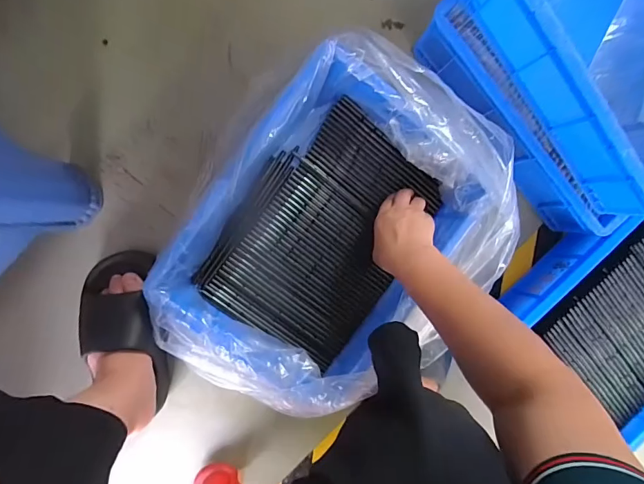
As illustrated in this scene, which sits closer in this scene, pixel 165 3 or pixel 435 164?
pixel 435 164

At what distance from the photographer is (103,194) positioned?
59.6 cm

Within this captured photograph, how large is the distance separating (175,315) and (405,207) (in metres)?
0.336

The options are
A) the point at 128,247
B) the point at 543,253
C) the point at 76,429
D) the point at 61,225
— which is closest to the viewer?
the point at 76,429

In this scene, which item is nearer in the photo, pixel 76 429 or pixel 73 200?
pixel 76 429

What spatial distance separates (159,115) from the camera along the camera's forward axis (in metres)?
0.603

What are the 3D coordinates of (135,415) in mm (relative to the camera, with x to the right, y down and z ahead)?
(-239, 224, 495)

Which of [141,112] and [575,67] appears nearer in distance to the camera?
[575,67]

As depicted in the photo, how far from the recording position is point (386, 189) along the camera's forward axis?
598 millimetres

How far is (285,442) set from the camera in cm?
62.8

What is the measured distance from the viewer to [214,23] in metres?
0.605

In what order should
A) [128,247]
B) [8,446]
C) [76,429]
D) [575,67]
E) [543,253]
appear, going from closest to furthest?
[8,446] → [76,429] → [575,67] → [128,247] → [543,253]

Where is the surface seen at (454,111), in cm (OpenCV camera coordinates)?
(17.1, -16.6, 49.8)

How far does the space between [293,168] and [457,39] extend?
0.943 ft

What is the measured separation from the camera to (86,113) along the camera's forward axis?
594 millimetres

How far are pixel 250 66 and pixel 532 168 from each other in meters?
0.465

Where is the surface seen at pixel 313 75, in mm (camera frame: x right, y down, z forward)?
(-10, -211, 506)

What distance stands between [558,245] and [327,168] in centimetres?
43.5

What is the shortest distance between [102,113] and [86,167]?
0.084m

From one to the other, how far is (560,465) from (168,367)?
556 millimetres

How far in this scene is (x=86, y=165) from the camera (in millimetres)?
588

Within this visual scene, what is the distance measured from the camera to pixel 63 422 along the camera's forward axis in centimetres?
38.5

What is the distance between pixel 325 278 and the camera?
0.605 m
